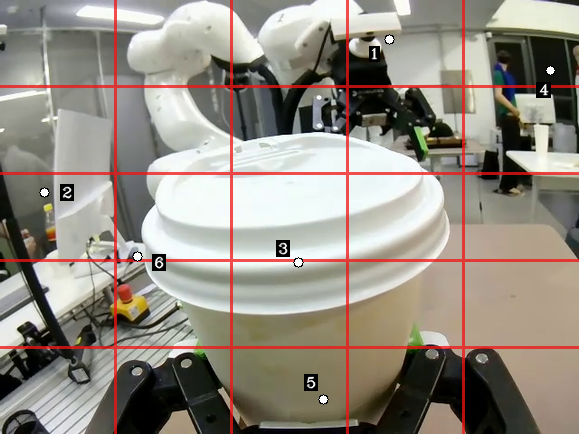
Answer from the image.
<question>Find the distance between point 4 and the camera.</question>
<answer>13.5 ft.</answer>
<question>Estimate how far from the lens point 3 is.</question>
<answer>0.2 ft.</answer>
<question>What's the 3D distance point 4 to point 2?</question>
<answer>24.7 ft.</answer>
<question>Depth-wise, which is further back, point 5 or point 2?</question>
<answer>Point 2.</answer>
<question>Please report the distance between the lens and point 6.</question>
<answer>3.1 ft.</answer>
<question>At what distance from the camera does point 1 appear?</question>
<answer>17.3 ft.</answer>
